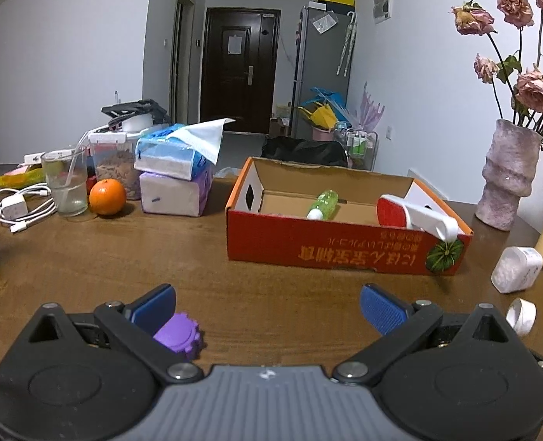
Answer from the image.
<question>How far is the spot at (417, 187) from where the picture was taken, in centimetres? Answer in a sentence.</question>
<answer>From the lens, the spot at (417, 187) is about 50.7 cm away.</answer>
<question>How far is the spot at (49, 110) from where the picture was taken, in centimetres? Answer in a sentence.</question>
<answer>From the lens, the spot at (49, 110) is about 223.4 cm away.</answer>
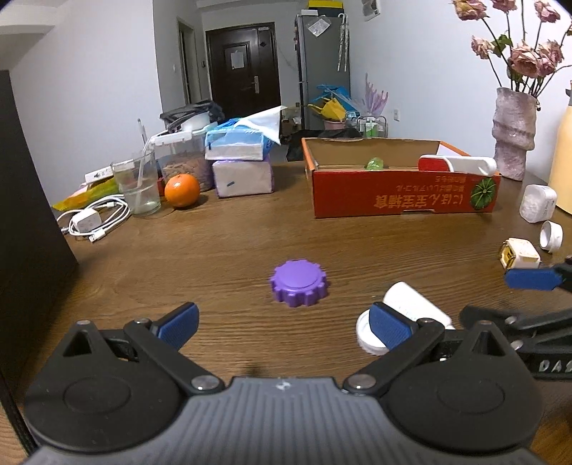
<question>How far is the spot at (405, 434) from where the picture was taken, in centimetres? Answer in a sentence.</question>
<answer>From the lens, the spot at (405, 434) is about 4.0 cm away.</answer>
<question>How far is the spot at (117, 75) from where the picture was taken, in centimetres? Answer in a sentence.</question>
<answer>From the lens, the spot at (117, 75) is about 193.9 cm away.</answer>
